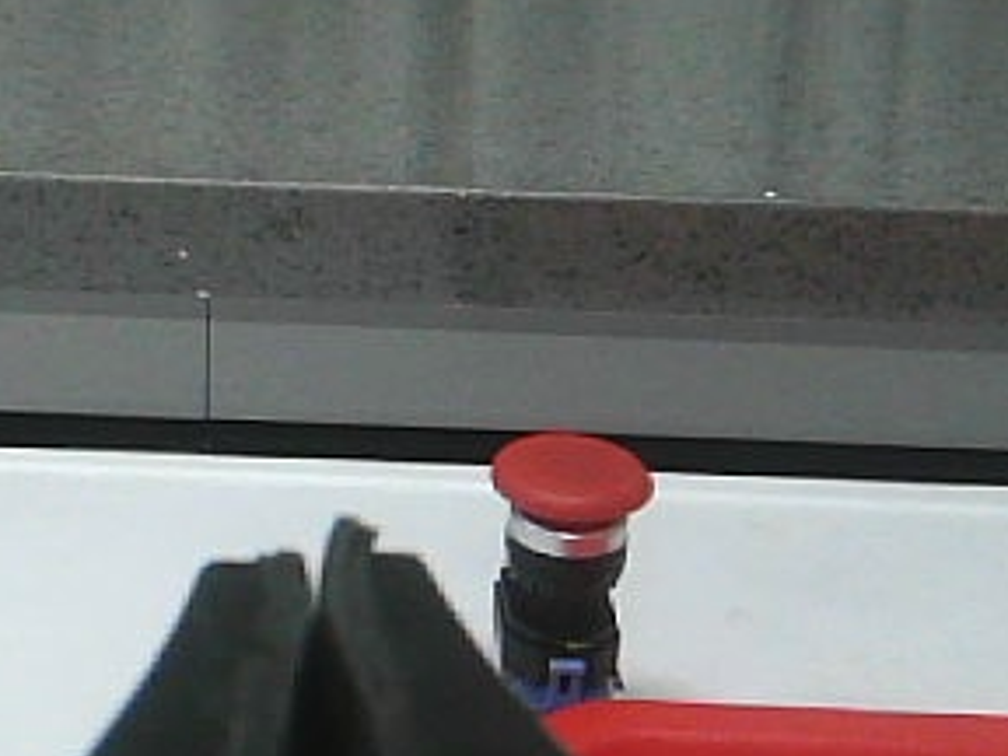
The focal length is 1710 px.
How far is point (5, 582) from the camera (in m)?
0.503
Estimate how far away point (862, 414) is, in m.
0.574
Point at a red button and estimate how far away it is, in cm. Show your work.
Position in the image: (572, 481)
Edges: (495, 483), (652, 483)
Apparent size = 652 - 495 = 157 px
True size ~ 3.7 cm
Depth = focal length * true size / apparent size = 1710 * 3.7 / 157 = 40.3 cm
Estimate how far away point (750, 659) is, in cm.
47.6
